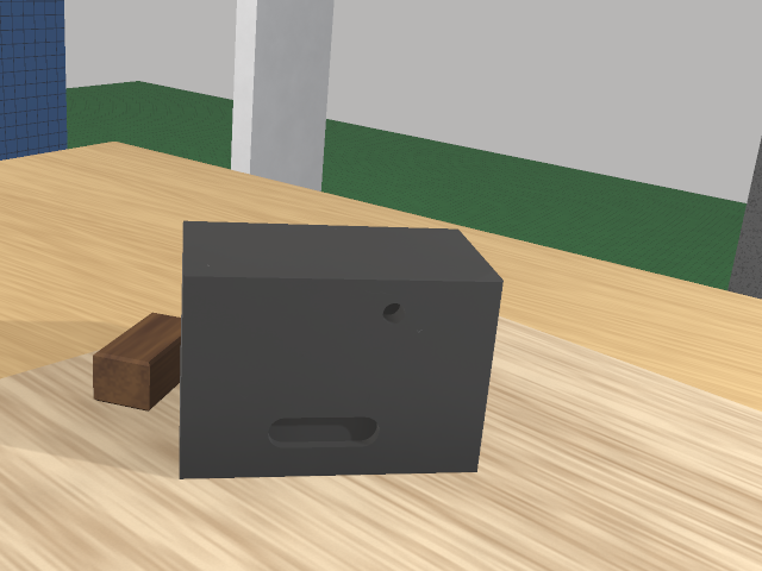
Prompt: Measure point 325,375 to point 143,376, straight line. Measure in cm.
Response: Approximately 8.5 centimeters.

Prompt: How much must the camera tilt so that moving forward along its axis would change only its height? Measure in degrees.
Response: Approximately 70 degrees.

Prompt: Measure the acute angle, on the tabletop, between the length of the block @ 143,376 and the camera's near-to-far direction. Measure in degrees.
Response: Approximately 13 degrees.

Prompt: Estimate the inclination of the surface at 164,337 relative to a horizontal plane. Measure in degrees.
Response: Approximately 0 degrees.

